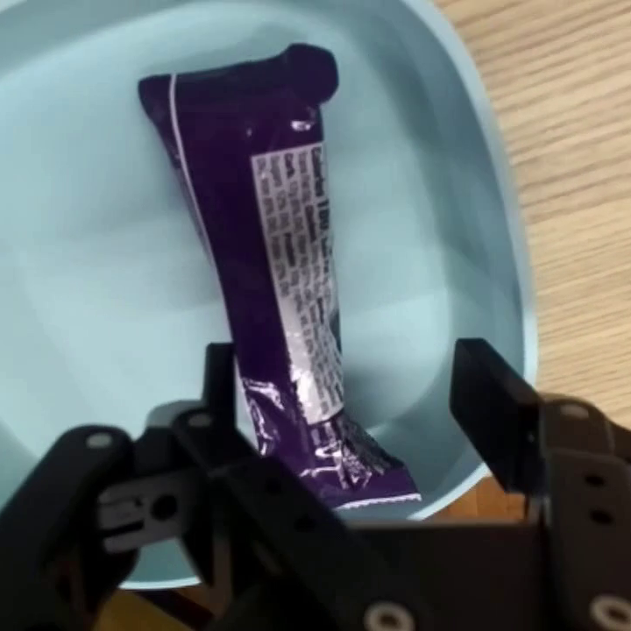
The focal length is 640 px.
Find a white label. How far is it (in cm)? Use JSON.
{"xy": [287, 169], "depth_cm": 14.5}
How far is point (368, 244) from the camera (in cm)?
18.2
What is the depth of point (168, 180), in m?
0.173
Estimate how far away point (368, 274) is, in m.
0.187
